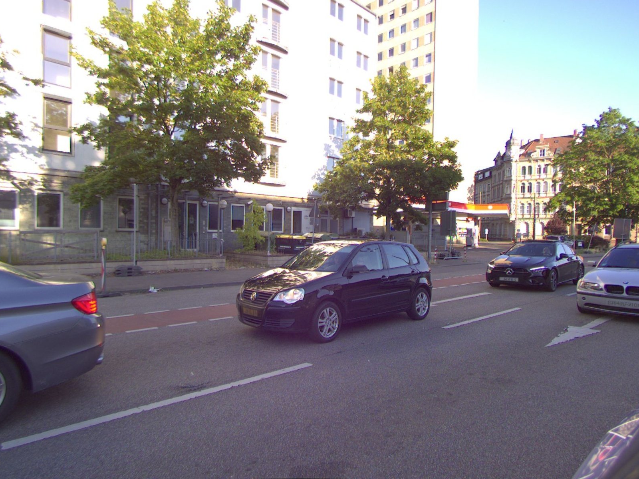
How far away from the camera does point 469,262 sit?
76.6 ft

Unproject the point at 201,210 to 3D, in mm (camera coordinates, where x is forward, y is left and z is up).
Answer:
(21583, 6493, 1551)

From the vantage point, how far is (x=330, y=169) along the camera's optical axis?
25995 mm

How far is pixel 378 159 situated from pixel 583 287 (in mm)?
14643

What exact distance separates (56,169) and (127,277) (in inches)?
303

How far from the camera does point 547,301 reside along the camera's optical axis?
9.38 metres

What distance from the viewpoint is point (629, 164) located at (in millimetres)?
49108

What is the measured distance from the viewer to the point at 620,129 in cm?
5215

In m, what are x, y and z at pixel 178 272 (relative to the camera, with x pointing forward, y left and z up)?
(14.14, 5.11, -1.14)

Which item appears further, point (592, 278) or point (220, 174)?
point (220, 174)

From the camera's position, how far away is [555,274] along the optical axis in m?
11.6

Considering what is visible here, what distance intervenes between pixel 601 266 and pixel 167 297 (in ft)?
32.7

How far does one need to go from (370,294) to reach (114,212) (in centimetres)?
2050

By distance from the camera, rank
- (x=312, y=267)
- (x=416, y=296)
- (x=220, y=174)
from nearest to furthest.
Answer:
(x=312, y=267)
(x=416, y=296)
(x=220, y=174)

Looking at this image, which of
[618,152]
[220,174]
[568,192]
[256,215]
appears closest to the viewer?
[220,174]

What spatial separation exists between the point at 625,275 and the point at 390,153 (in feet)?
51.1

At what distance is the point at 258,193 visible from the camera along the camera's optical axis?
24233mm

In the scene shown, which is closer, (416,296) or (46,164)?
(416,296)

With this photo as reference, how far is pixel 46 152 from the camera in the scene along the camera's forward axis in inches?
644

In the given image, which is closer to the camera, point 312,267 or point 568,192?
point 312,267

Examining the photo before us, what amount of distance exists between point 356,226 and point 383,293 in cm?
2400

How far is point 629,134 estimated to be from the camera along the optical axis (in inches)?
1892

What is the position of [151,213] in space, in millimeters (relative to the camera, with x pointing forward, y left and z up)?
(19570, 8416, 1246)
